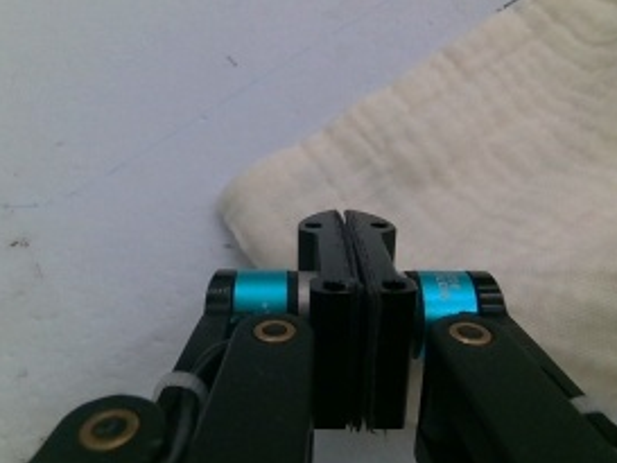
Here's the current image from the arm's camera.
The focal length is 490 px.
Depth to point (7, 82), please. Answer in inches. 6.1in
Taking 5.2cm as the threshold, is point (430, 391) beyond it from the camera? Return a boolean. true
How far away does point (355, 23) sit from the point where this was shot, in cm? 16.7cm
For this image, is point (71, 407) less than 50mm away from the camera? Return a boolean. false
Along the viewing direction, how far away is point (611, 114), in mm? 148mm
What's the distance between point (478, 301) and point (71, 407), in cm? 9.3cm
